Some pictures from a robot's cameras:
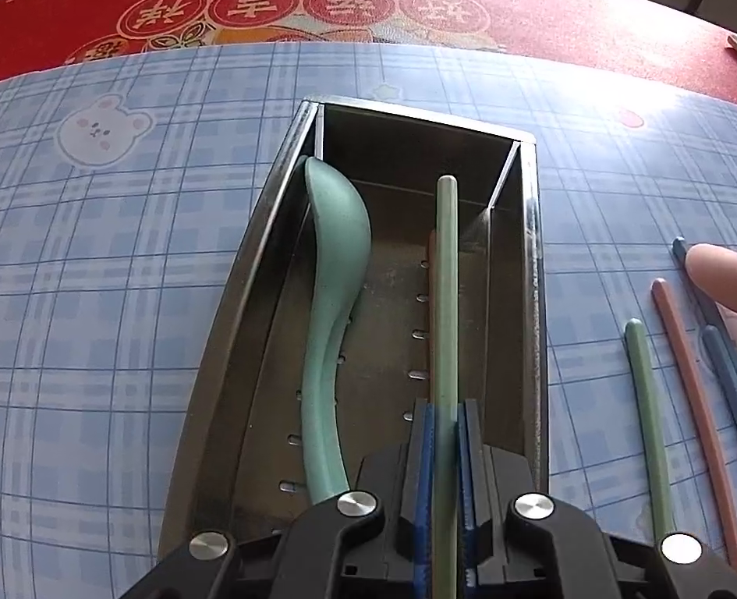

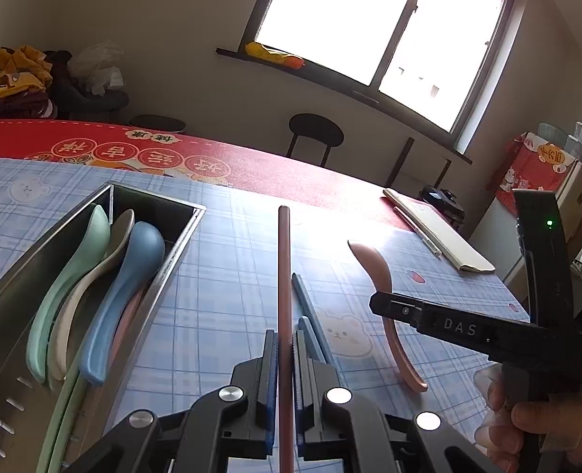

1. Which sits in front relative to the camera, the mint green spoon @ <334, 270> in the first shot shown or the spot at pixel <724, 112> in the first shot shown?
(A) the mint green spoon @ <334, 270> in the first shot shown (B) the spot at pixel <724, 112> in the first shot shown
A
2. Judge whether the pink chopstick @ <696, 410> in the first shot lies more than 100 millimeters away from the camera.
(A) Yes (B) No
A
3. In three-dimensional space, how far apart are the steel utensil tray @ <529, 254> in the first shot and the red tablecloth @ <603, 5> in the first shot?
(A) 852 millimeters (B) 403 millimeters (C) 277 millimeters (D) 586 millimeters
B
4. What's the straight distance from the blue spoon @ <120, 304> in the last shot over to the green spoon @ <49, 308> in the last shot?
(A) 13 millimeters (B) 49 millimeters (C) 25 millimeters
B
